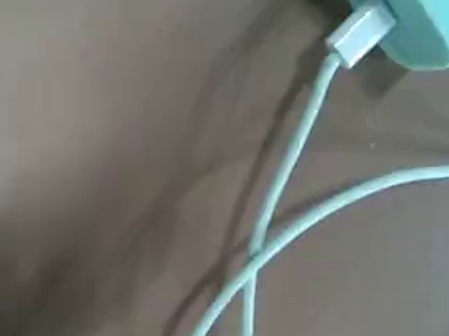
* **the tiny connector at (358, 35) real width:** 1.0 cm
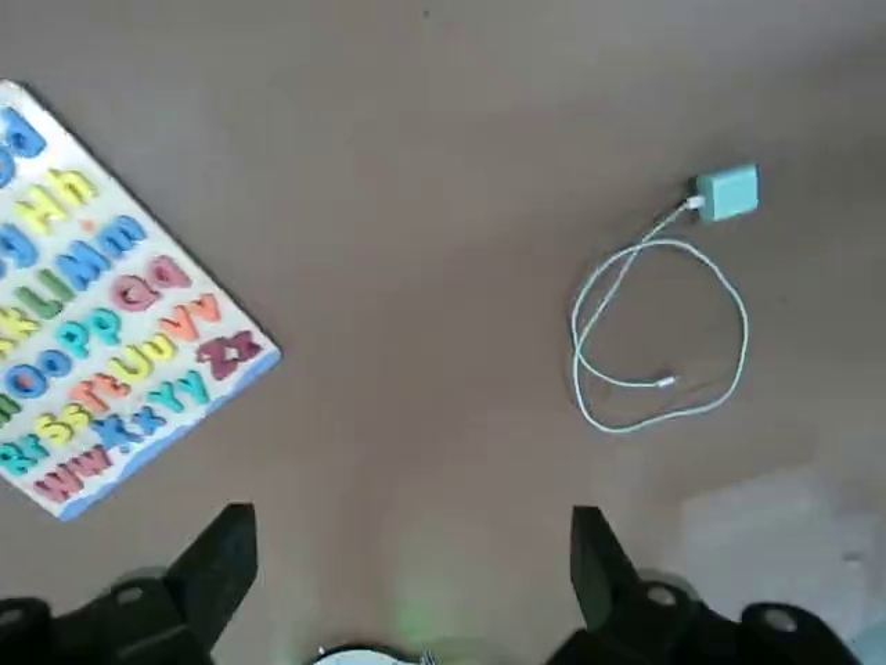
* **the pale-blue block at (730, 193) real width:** 4.7 cm
